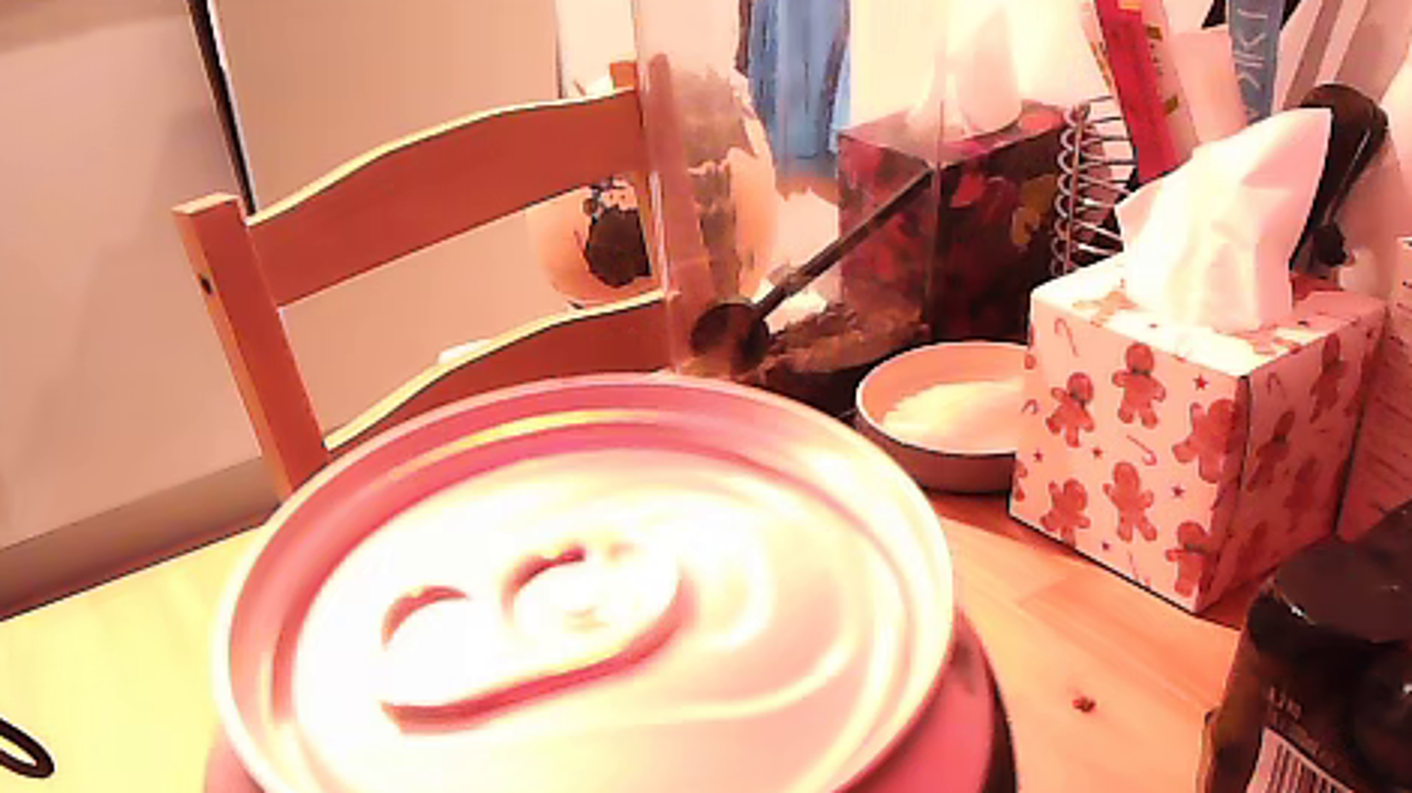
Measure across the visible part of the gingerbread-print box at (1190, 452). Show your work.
Real span: about 12.5 cm
Opposite edges: (1174, 600), (1205, 329)
Apparent span = sqrt((1205 - 1174)^2 + (600 - 329)^2) = 273 px
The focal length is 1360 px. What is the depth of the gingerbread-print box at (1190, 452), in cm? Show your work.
Depth = focal length * real span / apparent span = 1360 * 12.5 / 273 = 62.3 cm
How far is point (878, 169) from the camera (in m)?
0.752
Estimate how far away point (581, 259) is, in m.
1.241
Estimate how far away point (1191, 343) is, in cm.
57.1
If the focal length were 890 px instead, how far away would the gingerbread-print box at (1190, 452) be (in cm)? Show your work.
Depth = focal length * real span / apparent span = 890 * 12.5 / 273 = 40.8 cm
